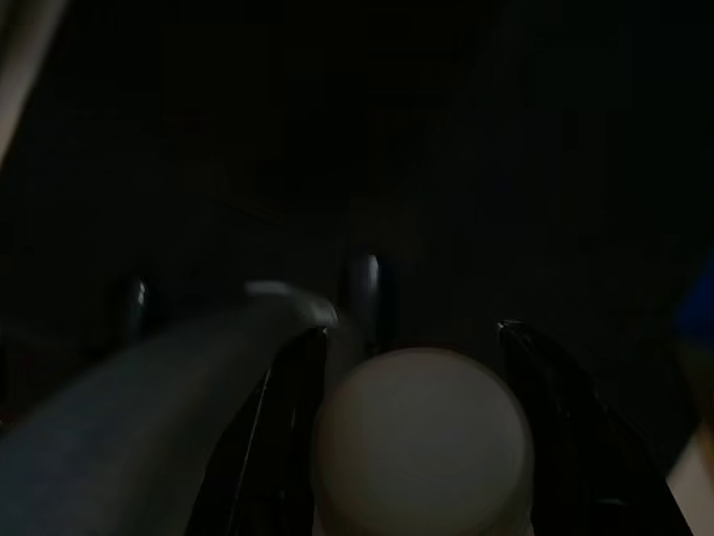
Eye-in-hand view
Prompt: How far back from the lens is the pale round-topped bottle at pixel (420, 456)?
Response: 8 cm

Prompt: Am I right that pixel (688, 531) is closer to the camera than pixel (411, 399), or not? Answer yes or no.
Response: yes

Prompt: Measure the straight-line distance from pixel (461, 496) to pixel (688, 531).
Response: 3 cm

Prompt: So how far is the pale round-topped bottle at pixel (420, 456) from pixel (542, 313)?
Response: 59 cm

Prompt: Need the closer of pixel (172, 293) and pixel (354, 432) to the camera.
Response: pixel (354, 432)

